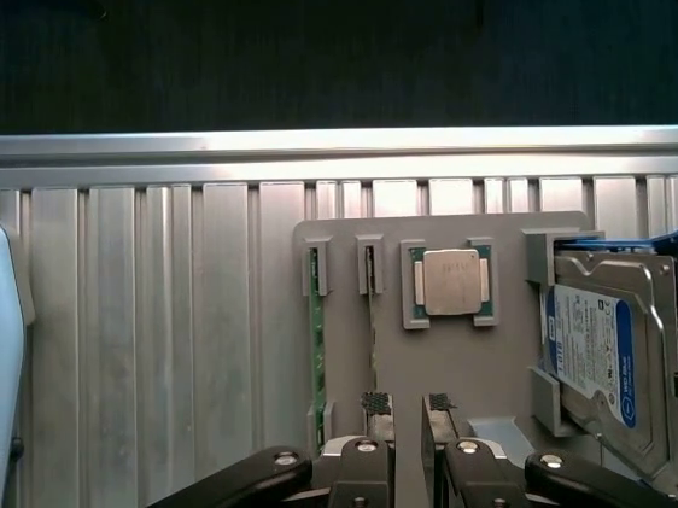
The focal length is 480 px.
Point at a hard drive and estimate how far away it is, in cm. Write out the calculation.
Position in the image: (609, 345)
Endpoints: (606, 252), (616, 454)
Size in pixels = sqrt((616 - 606)^2 + (454 - 252)^2) = 202 px
True size: about 9.8 cm
Distance = focal length * true size / size in pixels = 480 * 9.8 / 202 = 23.3 cm
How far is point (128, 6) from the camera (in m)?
1.176
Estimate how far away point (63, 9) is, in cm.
116.9
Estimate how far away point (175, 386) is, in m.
0.328
